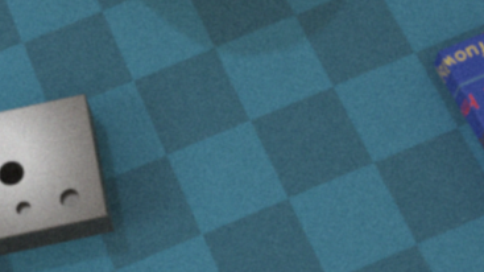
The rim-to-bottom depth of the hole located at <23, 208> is 0.4 centimetres.
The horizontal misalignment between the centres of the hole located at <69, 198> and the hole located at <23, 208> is 2.3 centimetres.
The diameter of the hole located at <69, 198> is 1.0 centimetres.
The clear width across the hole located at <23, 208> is 0.7 centimetres.
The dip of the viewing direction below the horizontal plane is 66°.
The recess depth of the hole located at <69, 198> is 0.4 centimetres.
